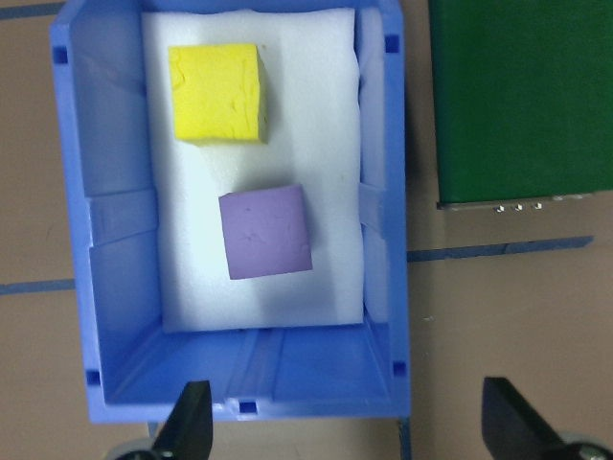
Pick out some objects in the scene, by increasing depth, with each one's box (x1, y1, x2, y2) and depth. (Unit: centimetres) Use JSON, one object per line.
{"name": "yellow foam cube", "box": [169, 44, 265, 144], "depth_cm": 29.9}
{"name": "purple foam cube", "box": [219, 185, 312, 280], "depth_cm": 31.2}
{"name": "blue plastic bin", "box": [51, 0, 410, 422], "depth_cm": 31.8}
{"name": "white foam sheet", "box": [143, 9, 364, 332], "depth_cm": 35.4}

